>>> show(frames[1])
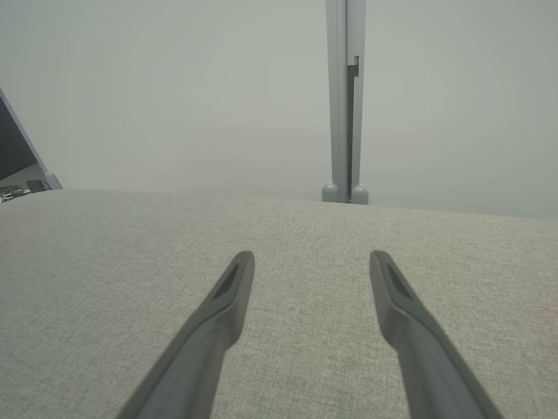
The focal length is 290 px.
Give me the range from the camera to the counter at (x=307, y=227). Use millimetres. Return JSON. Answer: {"result_mm": 314}
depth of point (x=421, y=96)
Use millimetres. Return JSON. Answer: {"result_mm": 533}
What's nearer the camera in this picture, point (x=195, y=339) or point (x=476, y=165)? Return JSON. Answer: {"result": "point (x=195, y=339)"}
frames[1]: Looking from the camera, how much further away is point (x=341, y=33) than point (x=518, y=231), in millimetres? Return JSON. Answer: {"result_mm": 270}
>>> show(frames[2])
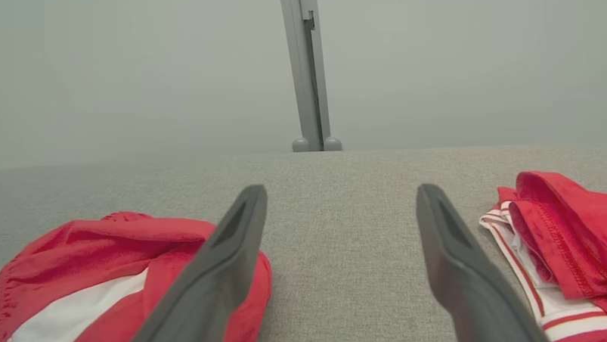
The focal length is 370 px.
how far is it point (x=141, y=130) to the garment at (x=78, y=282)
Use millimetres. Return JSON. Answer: {"result_mm": 730}
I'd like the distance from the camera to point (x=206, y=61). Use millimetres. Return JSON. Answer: {"result_mm": 791}
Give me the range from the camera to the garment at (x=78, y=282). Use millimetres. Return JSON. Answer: {"result_mm": 239}
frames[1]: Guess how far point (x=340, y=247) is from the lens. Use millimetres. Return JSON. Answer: {"result_mm": 270}
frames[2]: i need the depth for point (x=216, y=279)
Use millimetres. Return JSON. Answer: {"result_mm": 76}
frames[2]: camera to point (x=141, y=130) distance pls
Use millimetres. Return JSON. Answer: {"result_mm": 908}
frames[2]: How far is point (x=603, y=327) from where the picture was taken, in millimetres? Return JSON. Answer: {"result_mm": 199}
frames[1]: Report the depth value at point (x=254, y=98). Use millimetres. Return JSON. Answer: {"result_mm": 661}
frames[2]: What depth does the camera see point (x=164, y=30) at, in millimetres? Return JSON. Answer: {"result_mm": 771}
